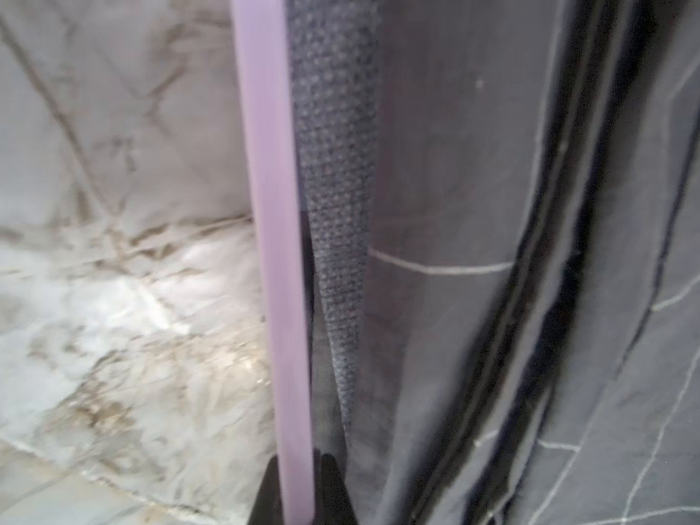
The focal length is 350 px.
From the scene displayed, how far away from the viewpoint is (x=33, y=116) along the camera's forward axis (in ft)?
0.342

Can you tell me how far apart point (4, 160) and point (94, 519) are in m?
0.168

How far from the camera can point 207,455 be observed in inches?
6.62

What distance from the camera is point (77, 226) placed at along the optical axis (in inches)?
4.65

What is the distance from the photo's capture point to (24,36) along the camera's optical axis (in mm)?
97

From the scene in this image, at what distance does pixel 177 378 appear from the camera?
14.9cm

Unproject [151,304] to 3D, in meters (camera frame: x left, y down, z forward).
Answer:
(0.083, 0.017, 0.135)

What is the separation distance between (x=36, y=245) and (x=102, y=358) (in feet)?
0.164

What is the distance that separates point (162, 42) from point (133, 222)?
0.195 feet

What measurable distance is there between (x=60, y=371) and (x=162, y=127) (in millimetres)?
106

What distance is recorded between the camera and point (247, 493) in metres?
0.184

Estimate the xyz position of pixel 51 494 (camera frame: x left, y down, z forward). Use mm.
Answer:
(146, 106, 151)

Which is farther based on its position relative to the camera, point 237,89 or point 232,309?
point 232,309

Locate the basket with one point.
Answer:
(263, 166)

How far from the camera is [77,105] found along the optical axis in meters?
0.107

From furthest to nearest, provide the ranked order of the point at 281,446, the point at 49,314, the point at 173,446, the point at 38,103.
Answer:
the point at 173,446, the point at 49,314, the point at 38,103, the point at 281,446

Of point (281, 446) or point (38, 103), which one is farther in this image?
point (38, 103)

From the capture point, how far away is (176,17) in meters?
0.108
